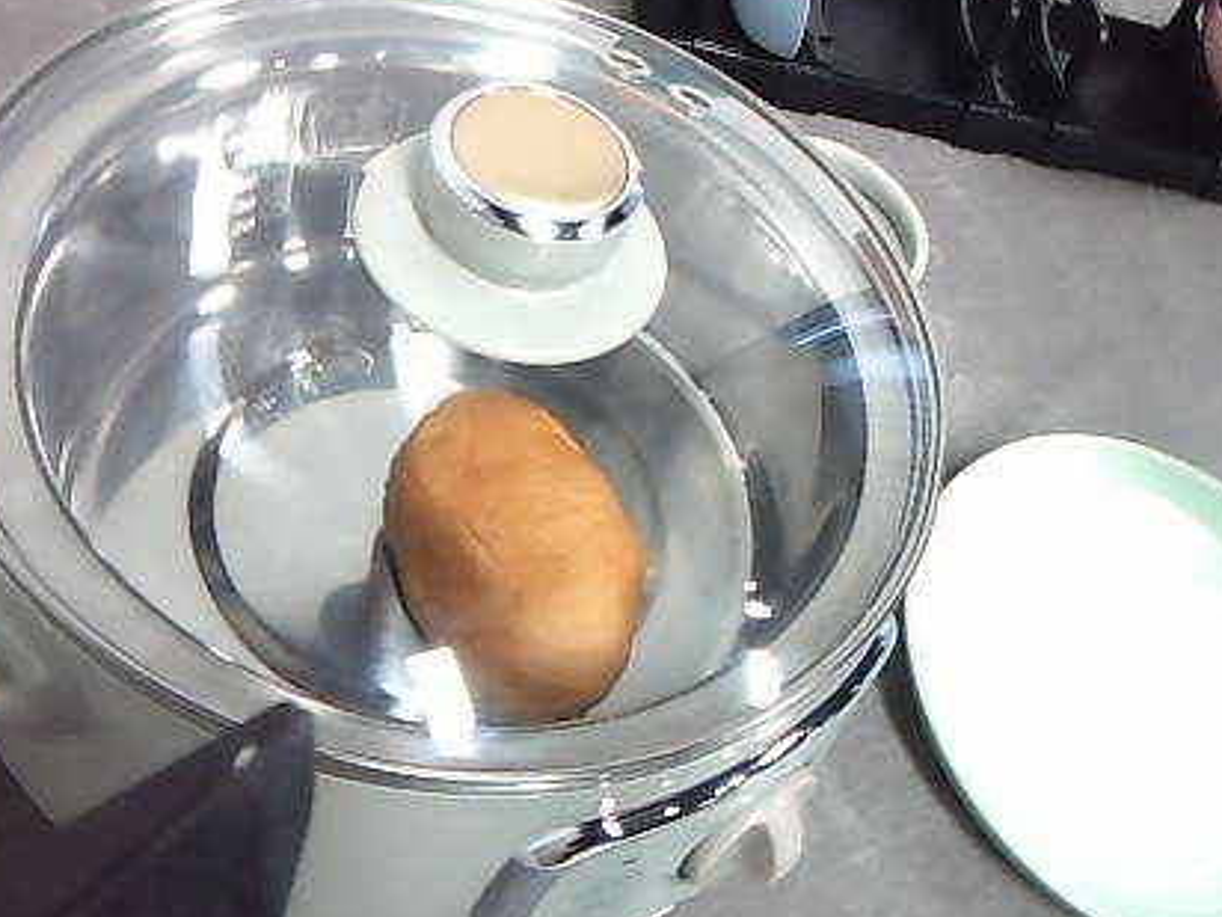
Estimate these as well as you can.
What's the minimum gripper opening that fits around the potato? Answer in a sentence. The potato has a width of 2.5 inches.
What depth does the camera see the potato at? Answer in a sentence. From where the picture was taken, the potato is about 13.3 inches away.
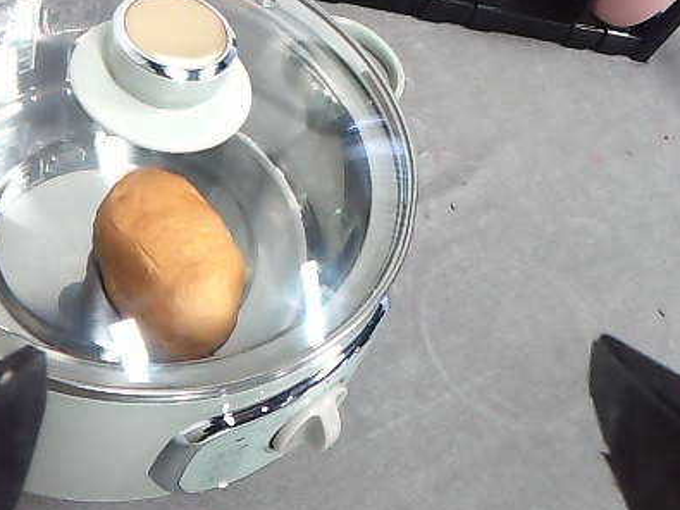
What depth does the camera see the potato at? Answer in a sentence. From where the picture was taken, the potato is about 13.3 inches away.
